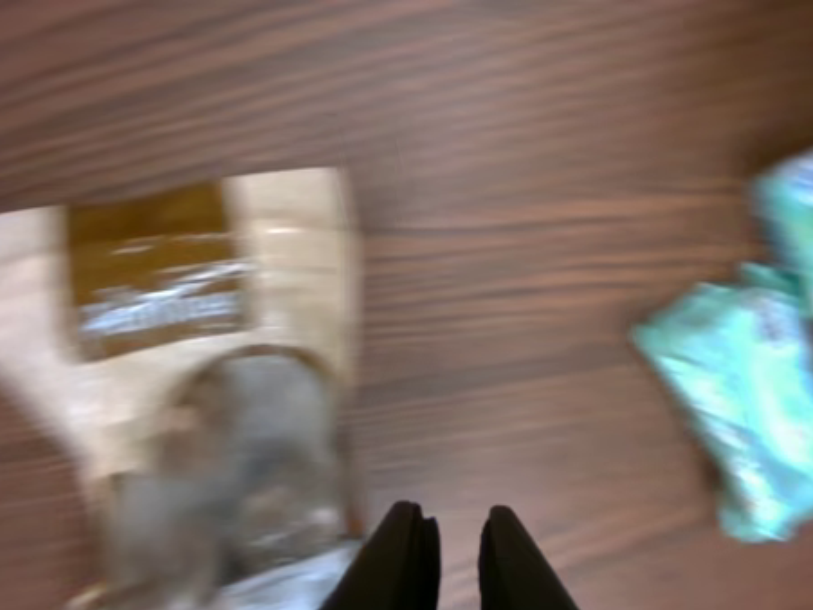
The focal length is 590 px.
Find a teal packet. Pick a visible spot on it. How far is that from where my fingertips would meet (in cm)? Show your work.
Where the fingertips would meet: pixel (449, 534), depth ≈ 9.5 cm
Teal packet: pixel (727, 343), depth ≈ 27.5 cm
Ahead = object depth − fingertip depth = 27.5 − 9.5 = 18.0 cm
Right of the fingertips ≈ 12.9 cm
Down from the fingertips ≈ -2.6 cm
Straight-line distance = √(ahead² + right² + down²) = √(18.0² + 12.9² + (-2.6)²) = 22.3 cm
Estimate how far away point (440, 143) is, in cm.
26.3
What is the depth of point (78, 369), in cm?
21.9
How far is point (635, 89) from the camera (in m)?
0.27
